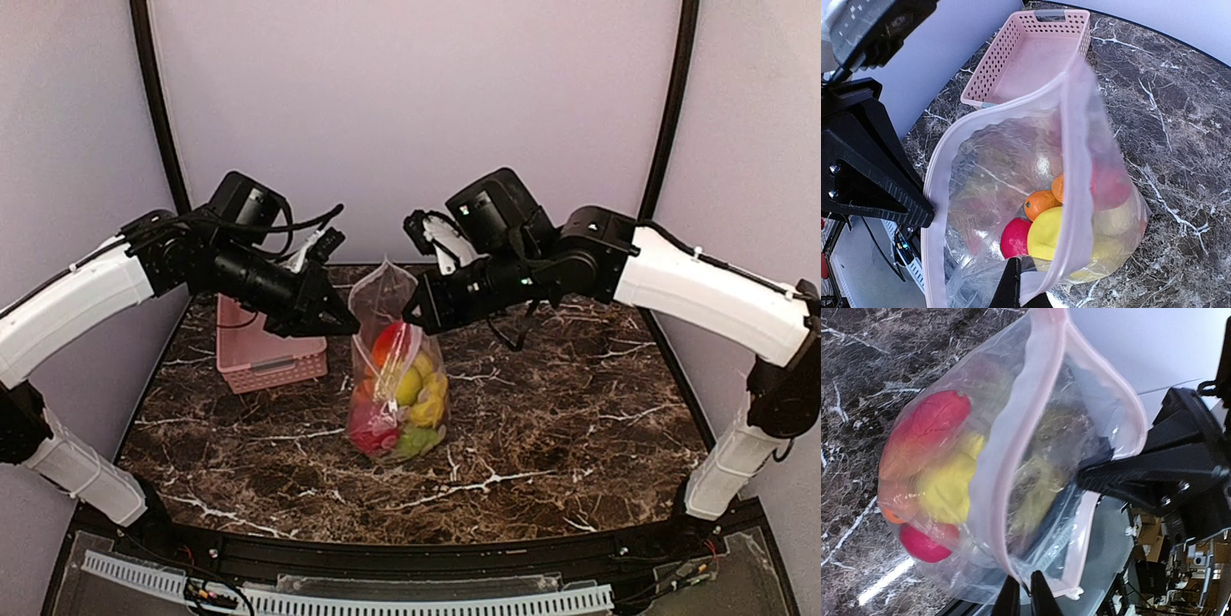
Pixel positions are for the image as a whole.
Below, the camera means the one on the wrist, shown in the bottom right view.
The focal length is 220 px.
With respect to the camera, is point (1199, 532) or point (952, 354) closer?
point (1199, 532)

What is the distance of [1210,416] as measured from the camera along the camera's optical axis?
105 mm

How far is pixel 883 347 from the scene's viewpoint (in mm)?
284

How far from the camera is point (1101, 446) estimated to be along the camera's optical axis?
0.365ft

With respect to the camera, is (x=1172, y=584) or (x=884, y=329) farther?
(x=1172, y=584)

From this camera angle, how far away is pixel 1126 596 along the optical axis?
2.553 feet

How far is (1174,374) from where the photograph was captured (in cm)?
50.8

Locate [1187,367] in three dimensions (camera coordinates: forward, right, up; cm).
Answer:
(47.0, 48.7, 27.6)

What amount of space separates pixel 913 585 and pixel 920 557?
129mm

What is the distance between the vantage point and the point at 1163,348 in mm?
490

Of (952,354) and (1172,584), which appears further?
(1172,584)

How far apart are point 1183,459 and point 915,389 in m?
0.370

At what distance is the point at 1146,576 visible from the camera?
115.75 inches

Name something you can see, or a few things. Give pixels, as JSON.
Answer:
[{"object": "zipper", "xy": [1013, 429]}]

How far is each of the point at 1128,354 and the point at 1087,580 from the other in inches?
28.24

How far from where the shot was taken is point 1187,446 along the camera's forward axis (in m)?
0.098

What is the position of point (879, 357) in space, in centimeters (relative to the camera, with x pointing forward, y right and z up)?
(28.1, -23.3, 17.2)

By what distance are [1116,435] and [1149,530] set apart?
11.582ft
